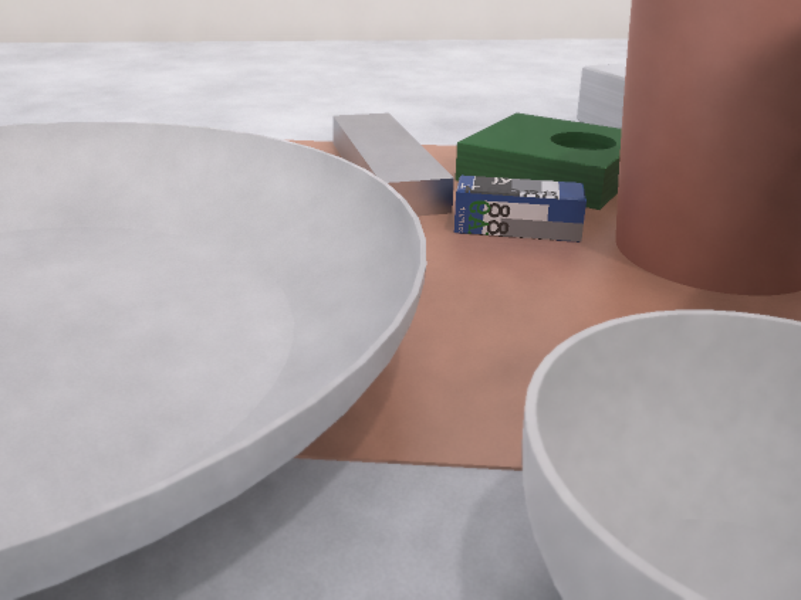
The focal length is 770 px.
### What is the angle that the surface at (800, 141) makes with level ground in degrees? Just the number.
86

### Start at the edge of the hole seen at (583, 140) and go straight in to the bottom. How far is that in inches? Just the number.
0.3

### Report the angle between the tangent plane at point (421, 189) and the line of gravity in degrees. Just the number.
0

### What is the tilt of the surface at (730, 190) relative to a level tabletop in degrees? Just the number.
86

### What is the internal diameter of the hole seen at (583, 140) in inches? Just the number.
1.3

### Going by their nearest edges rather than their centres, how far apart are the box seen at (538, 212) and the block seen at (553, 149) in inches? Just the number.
0.9

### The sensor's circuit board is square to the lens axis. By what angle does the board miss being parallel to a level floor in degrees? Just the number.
62

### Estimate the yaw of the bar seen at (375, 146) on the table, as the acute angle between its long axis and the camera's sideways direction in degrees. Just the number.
75

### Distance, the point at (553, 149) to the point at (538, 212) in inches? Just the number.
2.6

